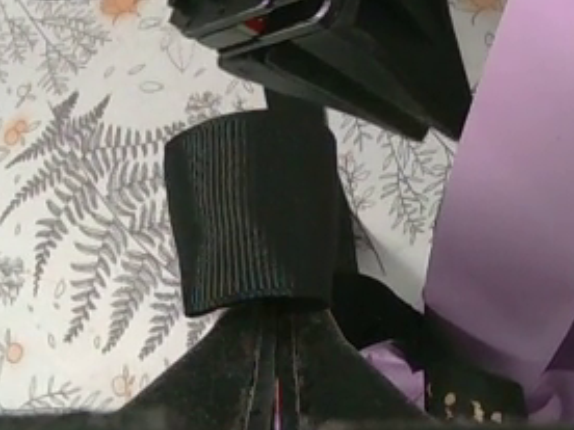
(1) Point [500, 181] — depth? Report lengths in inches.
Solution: 7.4 in
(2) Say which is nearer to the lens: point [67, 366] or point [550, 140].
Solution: point [550, 140]
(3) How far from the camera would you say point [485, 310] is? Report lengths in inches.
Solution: 8.5 in
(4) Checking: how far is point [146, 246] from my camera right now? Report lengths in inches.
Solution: 13.7 in
